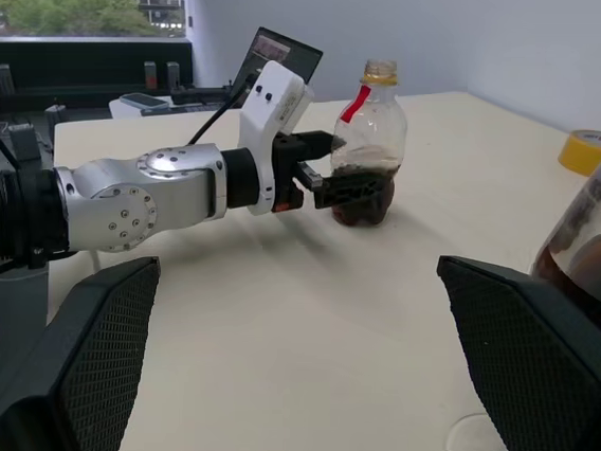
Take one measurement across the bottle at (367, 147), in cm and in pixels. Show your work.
True span: about 15.3 cm
Edge pixels: (359, 224), (378, 61)
Apparent span = sqrt((378 - 359)^2 + (224 - 61)^2) = 164 px
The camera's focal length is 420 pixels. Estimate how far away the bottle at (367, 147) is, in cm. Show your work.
Distance = focal length * true span / apparent span = 420 * 15.3 / 164 = 39.2 cm
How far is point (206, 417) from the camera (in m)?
0.246
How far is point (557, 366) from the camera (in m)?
0.064
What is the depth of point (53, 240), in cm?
27.9
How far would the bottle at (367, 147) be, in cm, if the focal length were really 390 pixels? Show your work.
Distance = focal length * true span / apparent span = 390 * 15.3 / 164 = 36.4 cm
